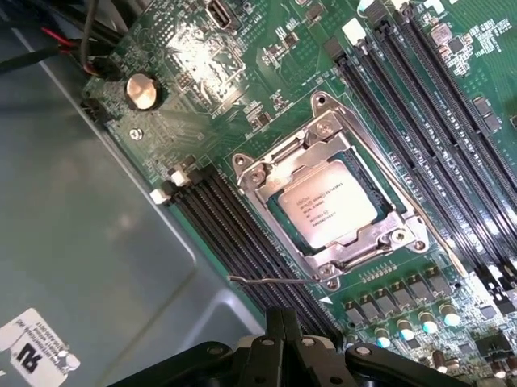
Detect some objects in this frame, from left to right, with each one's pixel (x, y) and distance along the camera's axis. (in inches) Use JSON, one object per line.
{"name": "silver screw", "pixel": [136, 134], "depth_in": 7.9}
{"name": "black memory slot", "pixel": [211, 205], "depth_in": 7.9}
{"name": "metal CPU socket bracket", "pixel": [317, 193], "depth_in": 6.7}
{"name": "silver screw", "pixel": [324, 128], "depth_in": 6.3}
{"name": "silver screw", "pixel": [332, 285], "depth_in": 7.8}
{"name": "small cylindrical capacitor", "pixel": [383, 339], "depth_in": 7.5}
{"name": "black memory slot", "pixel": [396, 55], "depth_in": 5.6}
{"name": "small cylindrical capacitor", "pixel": [405, 328], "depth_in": 7.3}
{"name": "black memory slot", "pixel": [417, 131], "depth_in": 6.0}
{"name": "green motherboard", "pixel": [420, 97], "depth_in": 5.7}
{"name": "black memory slot", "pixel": [425, 185], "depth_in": 6.3}
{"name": "small cylindrical capacitor", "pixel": [426, 319], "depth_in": 7.1}
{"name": "small cylindrical capacitor", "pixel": [438, 355], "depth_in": 7.5}
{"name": "small cylindrical capacitor", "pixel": [450, 314], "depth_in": 6.8}
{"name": "black memory slot", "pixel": [478, 134], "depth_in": 5.7}
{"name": "small cylindrical capacitor", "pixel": [498, 368], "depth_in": 6.9}

